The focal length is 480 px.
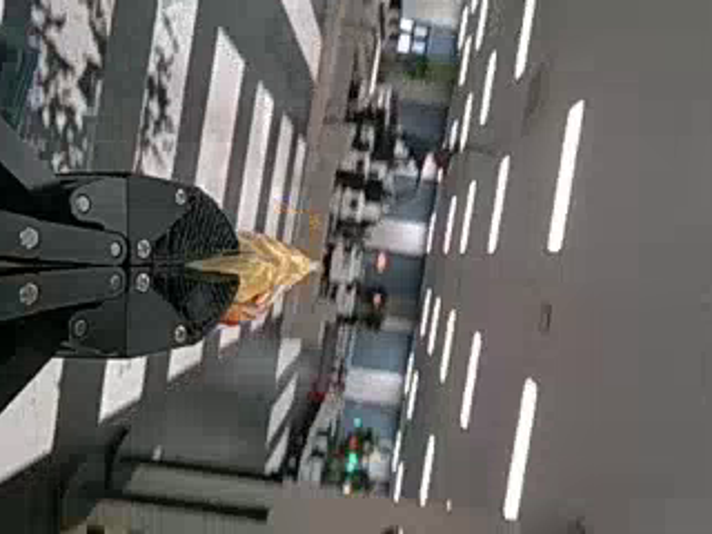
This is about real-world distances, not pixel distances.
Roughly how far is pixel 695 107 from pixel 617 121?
909mm

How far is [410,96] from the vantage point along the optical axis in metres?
14.756

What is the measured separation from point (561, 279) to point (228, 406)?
3255 mm

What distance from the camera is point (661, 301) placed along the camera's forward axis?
2.394 metres

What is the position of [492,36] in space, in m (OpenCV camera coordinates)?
(2.581, -4.342, 8.863)

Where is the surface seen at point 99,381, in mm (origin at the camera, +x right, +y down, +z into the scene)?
(-1218, 547, 2378)

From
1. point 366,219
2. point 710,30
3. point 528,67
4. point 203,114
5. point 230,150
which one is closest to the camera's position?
point 710,30

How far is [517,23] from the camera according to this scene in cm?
705.7

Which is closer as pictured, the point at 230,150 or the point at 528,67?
the point at 230,150

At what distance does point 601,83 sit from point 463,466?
15.569ft

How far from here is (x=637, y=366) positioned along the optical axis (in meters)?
2.521

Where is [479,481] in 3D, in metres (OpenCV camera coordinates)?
(1.359, 2.359, 5.199)

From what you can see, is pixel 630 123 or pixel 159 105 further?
pixel 630 123

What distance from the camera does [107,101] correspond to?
209.1 centimetres

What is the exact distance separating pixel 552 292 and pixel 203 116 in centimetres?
300.9

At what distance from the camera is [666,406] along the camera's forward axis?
7.282 feet

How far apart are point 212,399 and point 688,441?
11.350 feet

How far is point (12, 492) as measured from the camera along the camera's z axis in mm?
1911

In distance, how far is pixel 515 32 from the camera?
7087mm

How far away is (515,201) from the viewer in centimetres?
576.2

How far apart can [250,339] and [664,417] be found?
12.671 ft

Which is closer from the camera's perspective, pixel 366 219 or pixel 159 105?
pixel 159 105

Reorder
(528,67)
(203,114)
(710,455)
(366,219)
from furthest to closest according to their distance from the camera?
(366,219) > (528,67) > (203,114) > (710,455)
